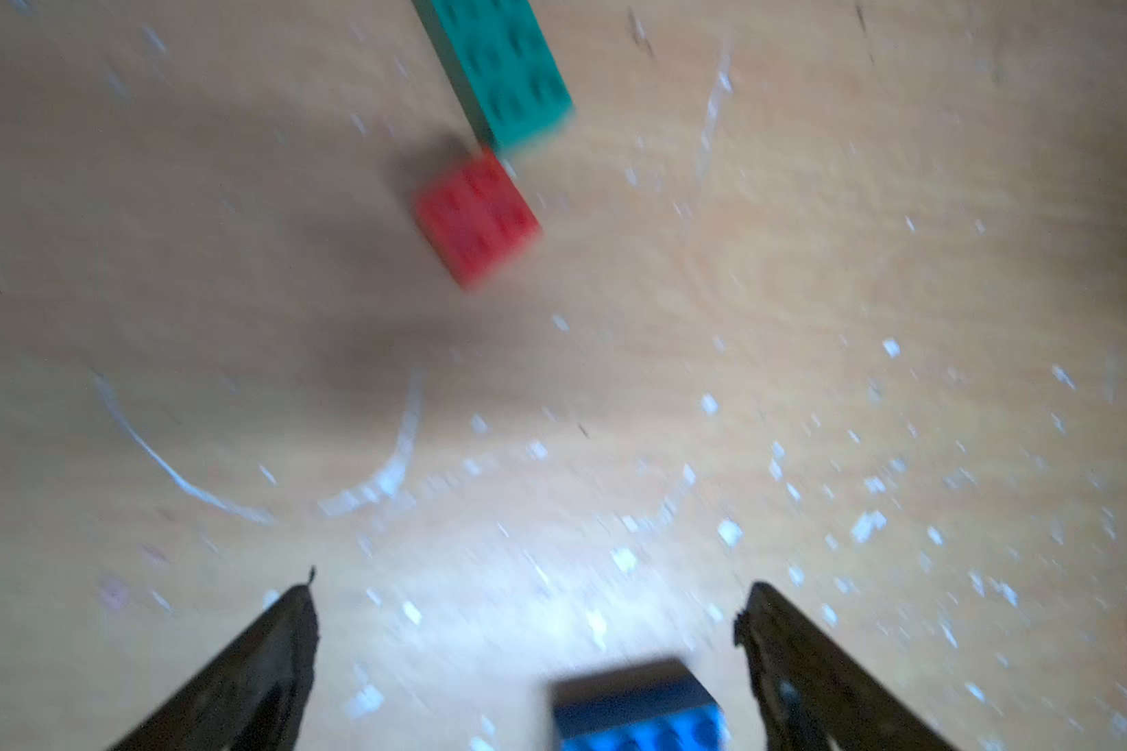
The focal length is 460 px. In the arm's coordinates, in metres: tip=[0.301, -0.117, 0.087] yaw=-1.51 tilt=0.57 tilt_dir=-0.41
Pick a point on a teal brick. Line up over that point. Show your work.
Teal brick: at (478, 18)
Spot straight below the gripper: (455, 495)
Gap right in the image ≈ 0.005 m
Gap up in the image ≈ 0.157 m
Image right, in the arm's axes = (cos(yaw), sin(yaw)) = (cos(-1.51), sin(-1.51)) = (0.061, -0.998)
Image up, in the arm's axes = (-sin(yaw), cos(yaw)) = (0.998, 0.061)
Move = gap right × image right + gap up × image up = 0.005 × (0.061, -0.998) + 0.157 × (0.998, 0.061) = (0.157, 0.005) m
New position = tip + move = (0.301, -0.117) + (0.157, 0.005) = (0.458, -0.112) m
Distance to move = √(0.157² + 0.005²) = 0.157 m
Already lined up (within 0.02 m)? 0.157 ≥ 0.02, so no
